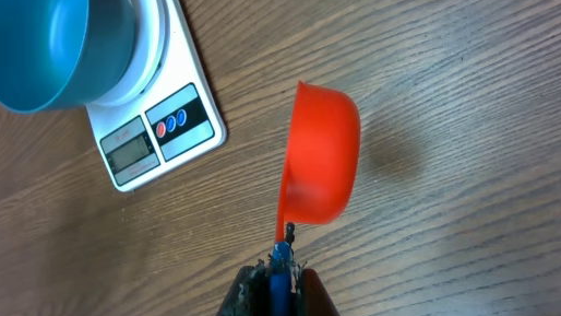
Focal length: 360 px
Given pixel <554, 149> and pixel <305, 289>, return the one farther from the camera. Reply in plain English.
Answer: Pixel <554, 149> is deeper.
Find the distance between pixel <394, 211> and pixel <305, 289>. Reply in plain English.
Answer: They're about 8 inches apart.
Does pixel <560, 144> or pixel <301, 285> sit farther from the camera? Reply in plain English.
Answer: Pixel <560, 144>.
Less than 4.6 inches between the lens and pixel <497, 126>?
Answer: No
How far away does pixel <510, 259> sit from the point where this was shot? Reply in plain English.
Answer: Looks like 9 inches.
